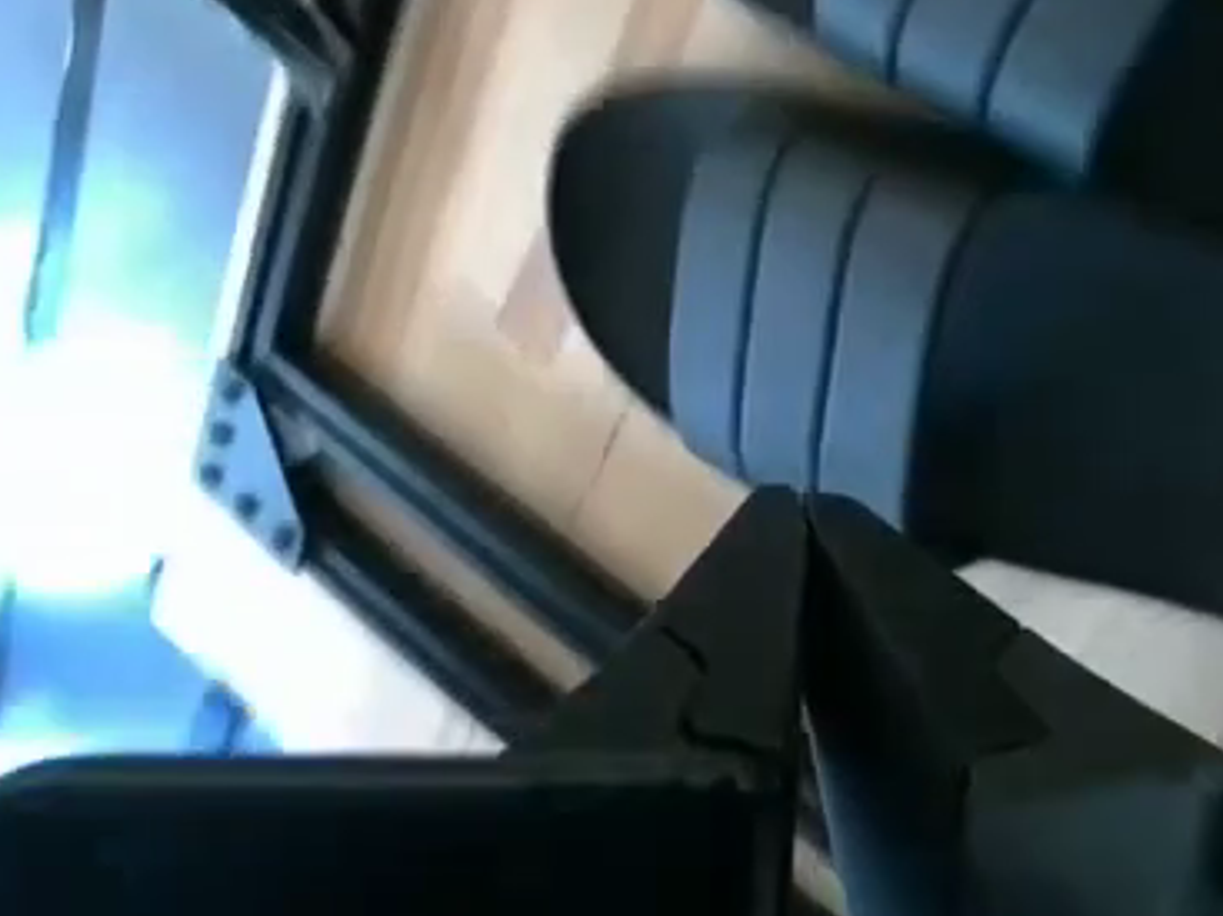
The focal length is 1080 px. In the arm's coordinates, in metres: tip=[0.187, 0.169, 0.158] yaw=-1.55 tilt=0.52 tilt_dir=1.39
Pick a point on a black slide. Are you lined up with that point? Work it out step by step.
Black slide: pixel (1144, 414)
Spot straight below the gripper: (1077, 316)
Gap right in the picture ≈ 0.014 m
Gap up in the picture ≈ -0.020 m
Picture right, in the arm's axes = (cos(yaw), sin(yaw)) = (cos(-1.55), sin(-1.55)) = (0.021, -1.000)
Picture up, in the arm's axes = (-sin(yaw), cos(yaw)) = (1.000, 0.021)
Move = gap right × picture right + gap up × picture up = 0.014 × (0.021, -1.000) + (-0.020) × (1.000, 0.021) = (-0.020, -0.014) m
New position = tip + move = (0.187, 0.169) + (-0.020, -0.014) = (0.167, 0.155) m
Distance to move = √((-0.020)² + (-0.014)²) = 0.024 m
Lined up (within 0.02 m)? 0.024 ≥ 0.02, so no
